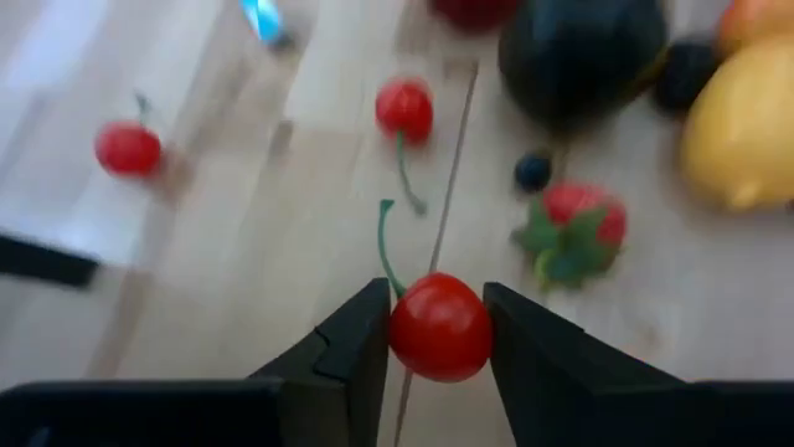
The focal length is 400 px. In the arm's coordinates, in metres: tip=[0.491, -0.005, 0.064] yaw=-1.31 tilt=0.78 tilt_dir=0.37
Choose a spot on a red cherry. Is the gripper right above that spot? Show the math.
Red cherry: pixel (437, 329)
Spot straight below the gripper: (437, 297)
Offset right in the picture ~ 0.000 m
Offset up in the picture ~ -0.011 m
Picture right, in the arm's axes = (cos(yaw), sin(yaw)) = (cos(-1.31), sin(-1.31)) = (0.258, -0.966)
Picture up, in the arm's axes = (-sin(yaw), cos(yaw)) = (0.966, 0.258)
Move = offset right * picture right + offset up * picture up = 0.000 * (0.258, -0.966) + (-0.011) * (0.966, 0.258) = (-0.011, -0.003) m
Target = tip + move = (0.491, -0.005) + (-0.011, -0.003) = (0.480, -0.008) m
Distance to move = sqrt((-0.011)**2 + (-0.003)**2) = 0.011 m
Lined up (within 0.02 m)? 0.011 < 0.02, so yes
